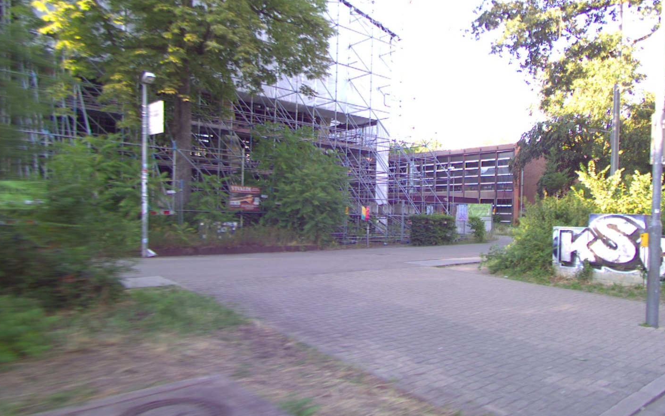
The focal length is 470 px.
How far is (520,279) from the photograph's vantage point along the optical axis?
10.4 m

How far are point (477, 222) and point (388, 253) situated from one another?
359 inches

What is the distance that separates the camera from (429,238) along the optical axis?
66.9ft

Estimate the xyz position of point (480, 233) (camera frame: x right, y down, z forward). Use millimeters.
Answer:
(7284, 1226, 22682)

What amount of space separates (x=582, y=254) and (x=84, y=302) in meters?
9.84

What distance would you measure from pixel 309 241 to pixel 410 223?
564 centimetres

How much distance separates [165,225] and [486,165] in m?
40.8

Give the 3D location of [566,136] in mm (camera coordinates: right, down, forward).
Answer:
(18551, -5429, 36508)

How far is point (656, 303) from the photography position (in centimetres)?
807

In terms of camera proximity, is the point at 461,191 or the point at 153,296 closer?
the point at 153,296

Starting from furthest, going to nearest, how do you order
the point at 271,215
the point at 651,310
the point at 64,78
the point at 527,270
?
the point at 271,215, the point at 527,270, the point at 651,310, the point at 64,78

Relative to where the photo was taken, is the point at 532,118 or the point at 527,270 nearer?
the point at 527,270

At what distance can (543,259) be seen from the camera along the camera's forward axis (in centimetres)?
1075

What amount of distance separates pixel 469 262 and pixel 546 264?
2.86 m

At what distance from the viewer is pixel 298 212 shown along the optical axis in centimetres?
1643

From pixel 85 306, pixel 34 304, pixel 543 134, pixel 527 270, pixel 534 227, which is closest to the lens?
pixel 34 304

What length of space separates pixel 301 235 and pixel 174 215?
433 cm

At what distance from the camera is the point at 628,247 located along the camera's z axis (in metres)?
9.63

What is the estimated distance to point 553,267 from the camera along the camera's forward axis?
35.4ft

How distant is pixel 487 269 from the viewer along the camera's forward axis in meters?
12.0

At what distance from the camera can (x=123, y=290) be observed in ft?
24.3

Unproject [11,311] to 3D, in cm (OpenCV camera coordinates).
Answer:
(-304, 95, 452)

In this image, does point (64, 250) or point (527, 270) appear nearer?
point (64, 250)
